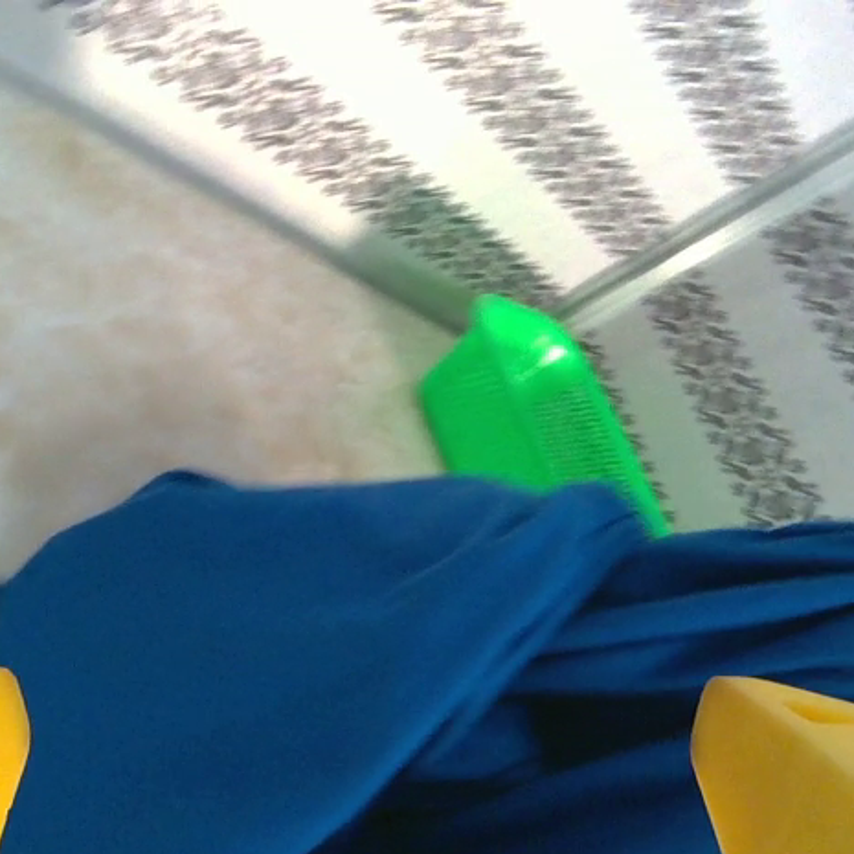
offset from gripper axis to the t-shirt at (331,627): 0.3 inches to the left, then 2.9 inches down
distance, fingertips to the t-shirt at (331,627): 5.0 inches
